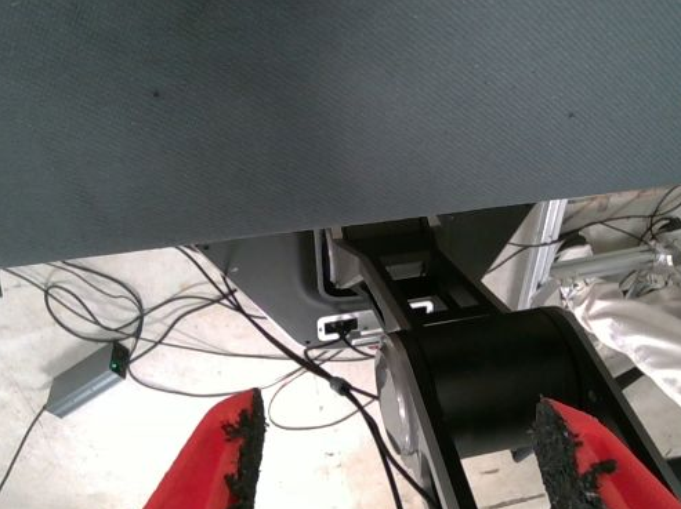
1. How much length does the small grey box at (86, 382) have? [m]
0.241 m
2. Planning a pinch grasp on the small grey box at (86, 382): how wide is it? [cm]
9.0 cm
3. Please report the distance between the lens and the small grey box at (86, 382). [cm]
130.9 cm
